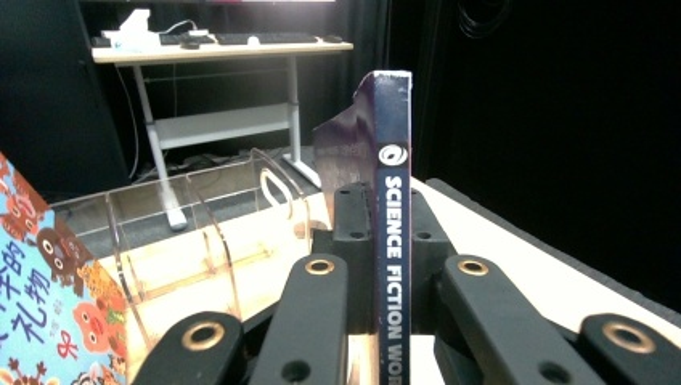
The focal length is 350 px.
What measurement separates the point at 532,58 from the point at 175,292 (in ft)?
4.303

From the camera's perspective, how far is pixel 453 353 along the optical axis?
7.1cm

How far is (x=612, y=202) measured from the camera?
109.1cm

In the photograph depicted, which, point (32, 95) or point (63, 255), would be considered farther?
point (32, 95)

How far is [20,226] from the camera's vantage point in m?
0.261

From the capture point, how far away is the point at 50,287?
26.4cm

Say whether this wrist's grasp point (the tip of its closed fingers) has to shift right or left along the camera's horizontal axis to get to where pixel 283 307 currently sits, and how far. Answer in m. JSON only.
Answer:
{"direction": "left", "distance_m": 0.020}

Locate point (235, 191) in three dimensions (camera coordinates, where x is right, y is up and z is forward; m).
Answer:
(-0.132, 0.003, 0.432)

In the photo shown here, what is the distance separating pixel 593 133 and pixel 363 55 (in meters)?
1.680

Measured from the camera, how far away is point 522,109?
1.278 metres

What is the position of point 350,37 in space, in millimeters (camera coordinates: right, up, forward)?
(62, 1042, 2318)

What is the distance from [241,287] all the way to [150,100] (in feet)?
5.359

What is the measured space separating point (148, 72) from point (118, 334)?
163.5cm

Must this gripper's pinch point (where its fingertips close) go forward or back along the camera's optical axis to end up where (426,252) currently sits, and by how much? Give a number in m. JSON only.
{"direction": "back", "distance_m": 0.033}

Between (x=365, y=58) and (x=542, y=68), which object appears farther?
(x=365, y=58)

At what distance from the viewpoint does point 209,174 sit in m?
0.407

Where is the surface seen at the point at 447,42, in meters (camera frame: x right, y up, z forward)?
(0.429, 0.615, 1.411)

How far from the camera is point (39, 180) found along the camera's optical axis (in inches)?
61.23

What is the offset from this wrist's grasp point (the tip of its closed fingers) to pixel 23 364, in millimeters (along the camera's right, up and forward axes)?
(-198, -94, 92)

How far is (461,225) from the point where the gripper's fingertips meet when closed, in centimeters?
47.1

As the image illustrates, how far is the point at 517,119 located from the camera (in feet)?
4.275

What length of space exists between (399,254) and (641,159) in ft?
4.155

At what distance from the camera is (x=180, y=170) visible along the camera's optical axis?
6.584ft

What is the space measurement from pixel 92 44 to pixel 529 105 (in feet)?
5.305

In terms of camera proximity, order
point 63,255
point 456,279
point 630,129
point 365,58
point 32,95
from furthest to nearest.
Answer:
1. point 365,58
2. point 32,95
3. point 630,129
4. point 63,255
5. point 456,279

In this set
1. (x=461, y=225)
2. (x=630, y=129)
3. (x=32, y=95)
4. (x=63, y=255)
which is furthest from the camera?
(x=32, y=95)
